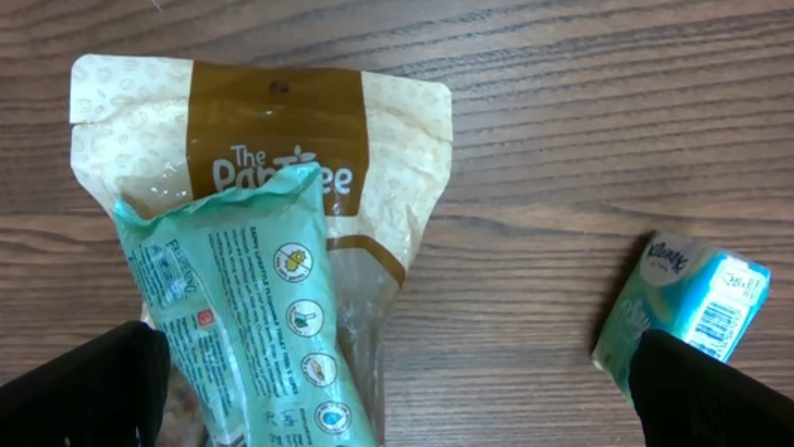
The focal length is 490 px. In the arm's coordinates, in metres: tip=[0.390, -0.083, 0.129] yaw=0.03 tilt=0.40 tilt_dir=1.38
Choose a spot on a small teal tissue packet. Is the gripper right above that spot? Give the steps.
Small teal tissue packet: at (694, 292)
Going straight down, the gripper lands at: (368, 244)
Offset right in the picture ~ 0.131 m
Offset up in the picture ~ -0.018 m
Picture right, in the arm's axes = (cos(yaw), sin(yaw)) = (cos(0.03), sin(0.03)) = (1.000, 0.030)
Picture up, in the arm's axes = (-sin(yaw), cos(yaw)) = (-0.030, 1.000)
Move = offset right * picture right + offset up * picture up = 0.131 * (1.000, 0.030) + (-0.018) * (-0.030, 1.000) = (0.132, -0.014) m
Target = tip + move = (0.390, -0.083) + (0.132, -0.014) = (0.522, -0.097) m
Length of the move = sqrt(0.132**2 + (-0.014)**2) = 0.133 m
Lined up (within 0.02 m)? 0.133 >= 0.02, so no
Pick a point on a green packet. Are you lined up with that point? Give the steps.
Green packet: at (225, 254)
Going straight down, the gripper lands at: (368, 244)
Offset right in the picture ~ -0.049 m
Offset up in the picture ~ 0.003 m
Picture right, in the arm's axes = (cos(yaw), sin(yaw)) = (cos(0.03), sin(0.03)) = (1.000, 0.030)
Picture up, in the arm's axes = (-sin(yaw), cos(yaw)) = (-0.030, 1.000)
Move = offset right * picture right + offset up * picture up = -0.049 * (1.000, 0.030) + 0.003 * (-0.030, 1.000) = (-0.049, 0.002) m
Target = tip + move = (0.390, -0.083) + (-0.049, 0.002) = (0.341, -0.081) m
Length of the move = sqrt((-0.049)**2 + 0.002**2) = 0.049 m
Lined up (within 0.02 m)? 0.049 >= 0.02, so no
